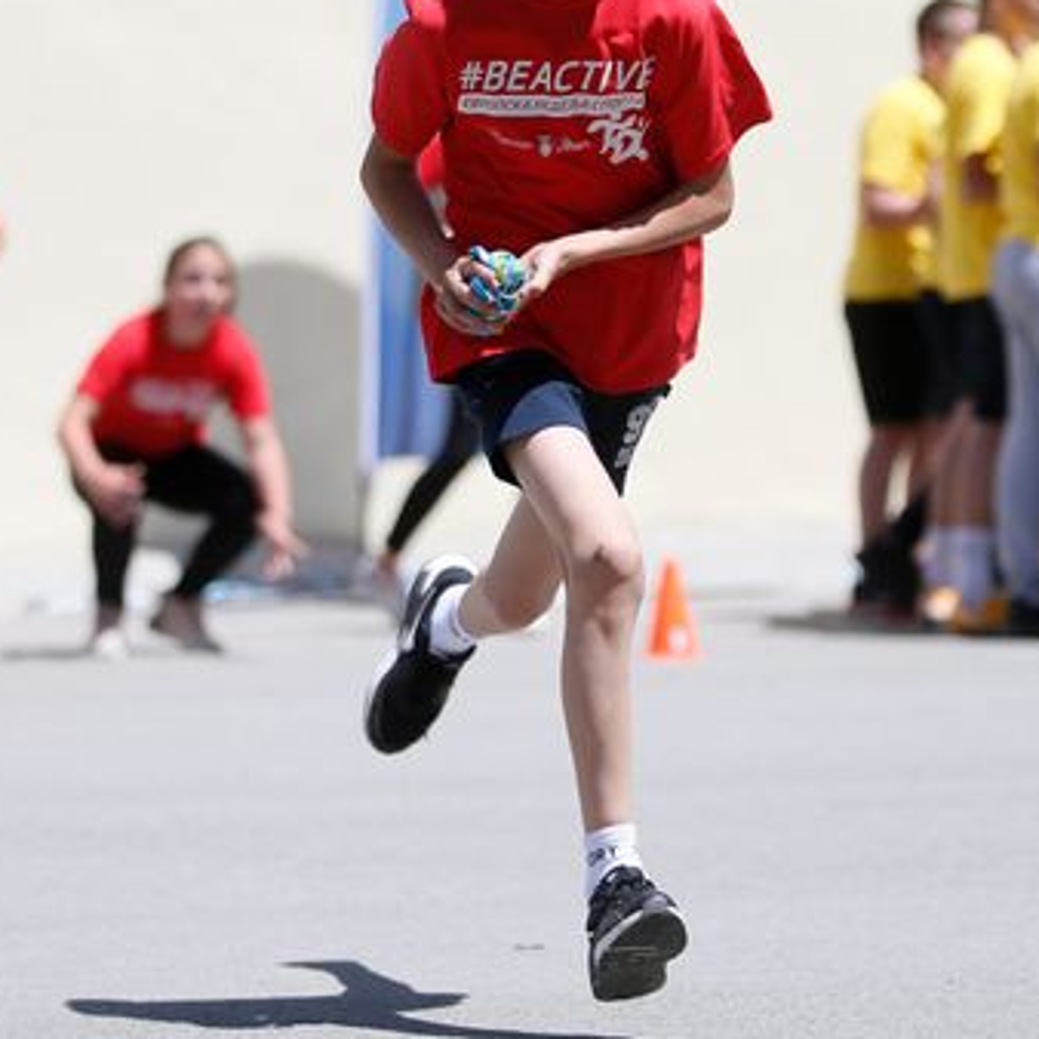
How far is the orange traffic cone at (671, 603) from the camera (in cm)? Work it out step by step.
Opposite edges: (671, 557), (671, 659)
Real span ≈ 33.2 cm
Span in pixels = 659 - 557 = 102 px
Focal length ≈ 3440 px
Distance = focal length · real span / span in pixels = 3440 · 33.2 / 102 = 1119.7 cm
